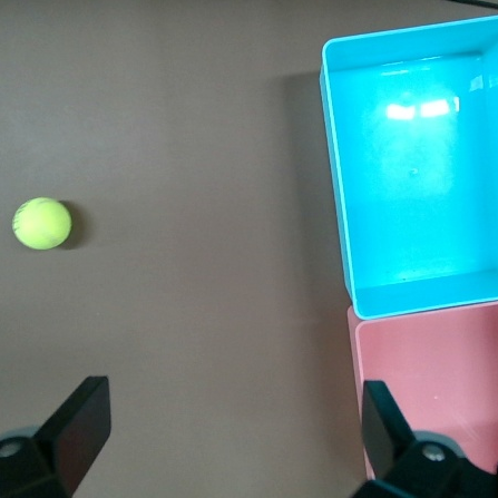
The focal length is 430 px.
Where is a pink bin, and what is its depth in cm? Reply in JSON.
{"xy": [469, 372], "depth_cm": 61.7}
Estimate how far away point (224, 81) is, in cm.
57.4
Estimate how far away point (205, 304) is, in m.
0.60
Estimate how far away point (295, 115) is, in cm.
57.9
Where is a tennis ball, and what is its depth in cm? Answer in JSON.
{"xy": [40, 220], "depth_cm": 54.4}
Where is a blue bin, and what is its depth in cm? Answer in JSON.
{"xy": [435, 113], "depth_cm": 58.3}
